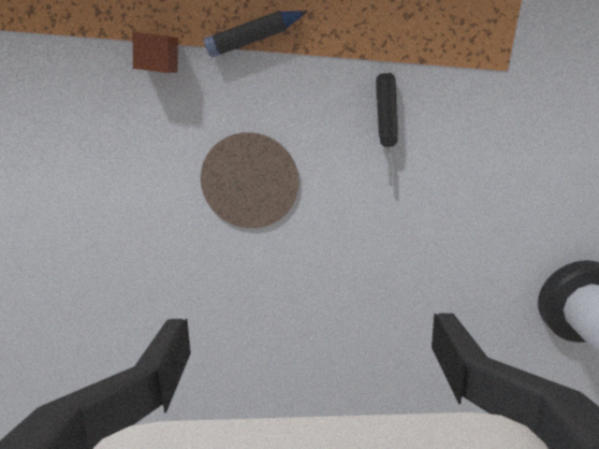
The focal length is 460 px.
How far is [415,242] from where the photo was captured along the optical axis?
47.9 cm

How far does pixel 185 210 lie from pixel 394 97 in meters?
0.233

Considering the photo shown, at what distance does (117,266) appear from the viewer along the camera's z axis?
500mm

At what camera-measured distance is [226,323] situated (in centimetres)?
51.8

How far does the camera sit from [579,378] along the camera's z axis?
52.7 centimetres

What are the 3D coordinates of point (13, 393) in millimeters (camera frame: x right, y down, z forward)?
(-334, 198, 559)

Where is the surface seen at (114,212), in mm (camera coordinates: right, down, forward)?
(-187, -12, 480)

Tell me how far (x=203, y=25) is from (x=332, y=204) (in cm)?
20.4

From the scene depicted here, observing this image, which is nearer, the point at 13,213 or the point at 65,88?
the point at 65,88

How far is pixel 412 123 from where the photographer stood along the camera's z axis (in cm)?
44.0

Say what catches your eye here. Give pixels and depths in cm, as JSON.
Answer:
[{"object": "marker", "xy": [251, 32], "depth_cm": 40.2}, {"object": "cube", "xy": [154, 52], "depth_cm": 39.9}, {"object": "coaster", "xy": [249, 180], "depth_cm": 46.0}, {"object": "screwdriver", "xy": [387, 115], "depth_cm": 42.1}]

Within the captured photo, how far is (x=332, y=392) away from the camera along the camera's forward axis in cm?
54.4

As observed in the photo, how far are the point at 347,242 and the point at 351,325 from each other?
0.323ft

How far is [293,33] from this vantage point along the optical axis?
1.367 ft

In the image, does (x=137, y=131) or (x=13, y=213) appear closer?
(x=137, y=131)

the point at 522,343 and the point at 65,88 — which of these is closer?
the point at 65,88

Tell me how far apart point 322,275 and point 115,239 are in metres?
0.218

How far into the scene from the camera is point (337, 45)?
0.418 metres
